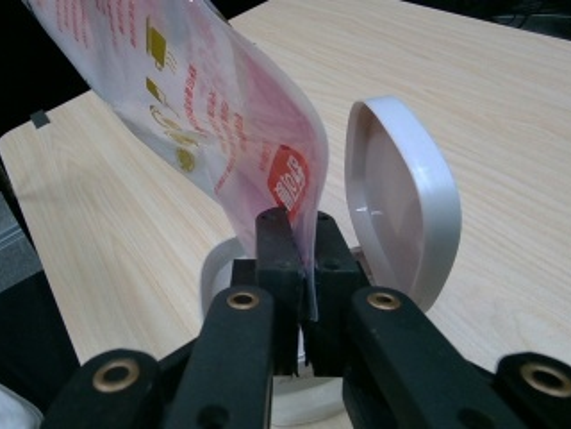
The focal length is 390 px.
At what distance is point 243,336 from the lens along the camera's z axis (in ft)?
0.202

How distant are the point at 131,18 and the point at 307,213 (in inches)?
4.15

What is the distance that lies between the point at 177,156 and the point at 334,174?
21.9 cm

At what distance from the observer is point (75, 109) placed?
1.742 feet

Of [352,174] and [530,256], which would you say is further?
[530,256]

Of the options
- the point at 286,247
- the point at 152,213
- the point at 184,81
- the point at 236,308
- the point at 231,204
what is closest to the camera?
the point at 236,308

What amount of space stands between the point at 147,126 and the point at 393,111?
111 mm

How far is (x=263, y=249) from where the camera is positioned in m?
0.089

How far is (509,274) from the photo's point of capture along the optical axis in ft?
0.942

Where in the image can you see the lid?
(402, 199)

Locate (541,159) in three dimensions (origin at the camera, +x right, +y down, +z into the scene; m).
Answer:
(0.223, -0.048, 0.353)

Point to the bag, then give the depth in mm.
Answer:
(209, 108), 148 mm

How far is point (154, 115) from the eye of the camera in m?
0.172

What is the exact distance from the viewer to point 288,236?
0.313 ft

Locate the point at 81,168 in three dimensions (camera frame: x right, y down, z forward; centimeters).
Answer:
(-24.1, -5.4, 44.1)

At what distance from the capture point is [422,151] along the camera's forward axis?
12.3 cm

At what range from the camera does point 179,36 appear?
12.7 centimetres

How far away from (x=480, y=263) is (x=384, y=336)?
10.50 inches

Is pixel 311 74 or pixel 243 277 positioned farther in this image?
pixel 311 74
